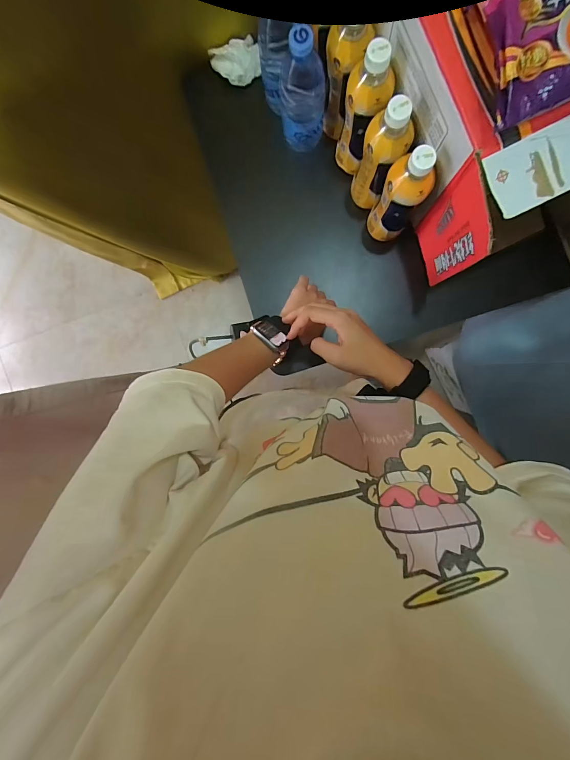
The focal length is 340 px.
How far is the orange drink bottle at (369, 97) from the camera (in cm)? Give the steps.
Edges: (390, 44), (335, 161)
Physical size ≈ 19.3 cm
Size in the image = √((390 - 335)² + (161 - 44)²) = 129 px
Distance from the camera = focal length · physical size / size in the image = 340 · 19.3 / 129 = 50.9 cm
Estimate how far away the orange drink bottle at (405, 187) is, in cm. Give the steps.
Edges: (433, 148), (369, 235)
Physical size ≈ 16.5 cm
Size in the image = √((433 - 369)² + (235 - 148)²) = 108 px
Distance from the camera = focal length · physical size / size in the image = 340 · 16.5 / 108 = 51.9 cm
